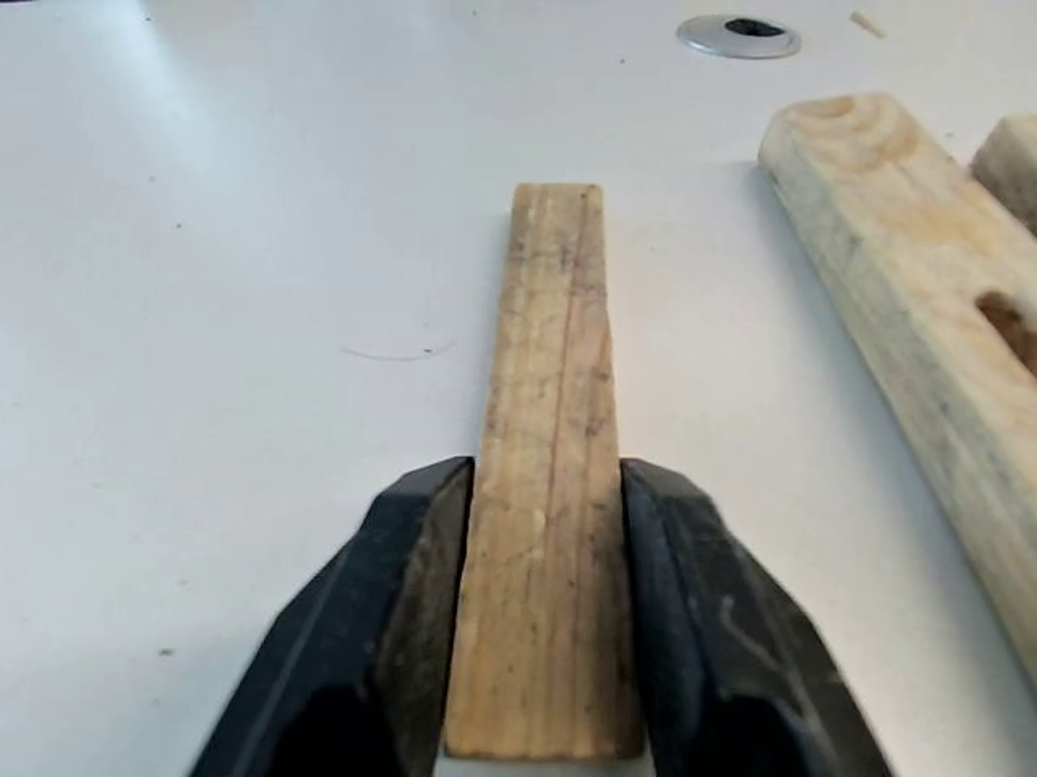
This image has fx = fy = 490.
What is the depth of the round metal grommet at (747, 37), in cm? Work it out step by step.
Actual span ≈ 5.9 cm
Opposite edges: (677, 33), (798, 41)
Span in the image = √((798 − 677)² + (41 − 33)²) = 121 px
Depth = focal length × actual span ÷ span in the image = 490 × 5.9 ÷ 121 = 23.9 cm
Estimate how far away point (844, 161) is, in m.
0.142
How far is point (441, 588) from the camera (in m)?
0.074
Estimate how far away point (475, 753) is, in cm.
7.0
